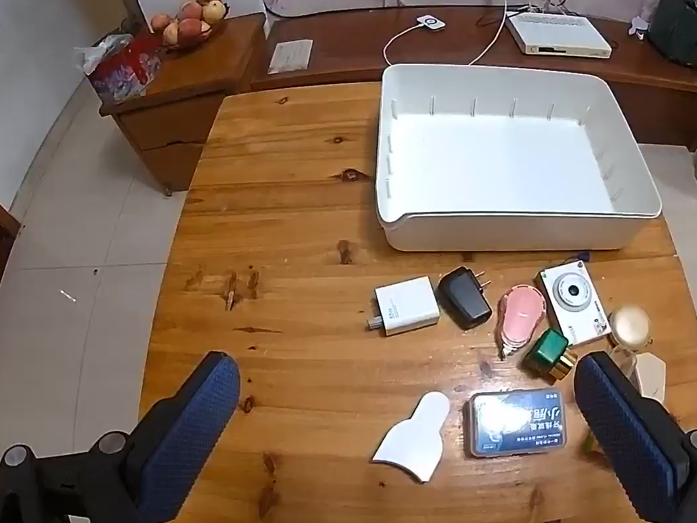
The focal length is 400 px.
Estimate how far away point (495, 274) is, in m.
0.425
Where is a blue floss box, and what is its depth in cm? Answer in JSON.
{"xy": [506, 422], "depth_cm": 31.5}
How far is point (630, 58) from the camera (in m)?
1.132
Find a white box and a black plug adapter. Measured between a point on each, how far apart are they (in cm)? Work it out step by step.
White box: at (487, 158), depth ≈ 50.9 cm
Black plug adapter: at (458, 292), depth ≈ 39.0 cm
Difference across the image ≈ 16.7 cm
Depth difference = 50.9 − 39.0 = 11.9 cm
Straight-line distance = √(difference across the image² + depth difference²) = √(16.7² + 11.9²) = 20.5 cm
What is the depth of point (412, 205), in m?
0.470
